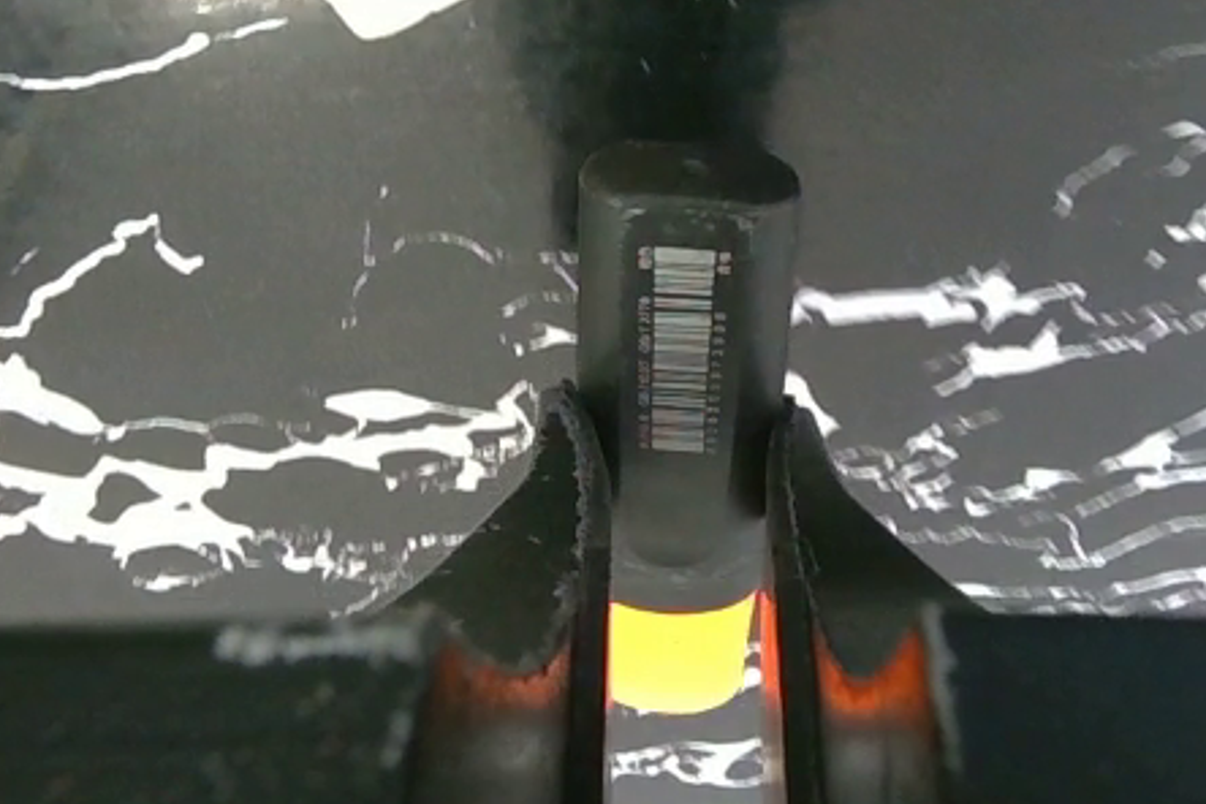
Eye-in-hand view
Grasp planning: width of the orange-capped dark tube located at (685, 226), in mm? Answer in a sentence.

The breadth of the orange-capped dark tube located at (685, 226) is about 21 millimetres.

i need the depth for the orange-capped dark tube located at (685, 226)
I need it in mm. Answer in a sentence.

The photo places the orange-capped dark tube located at (685, 226) at a depth of 113 millimetres.

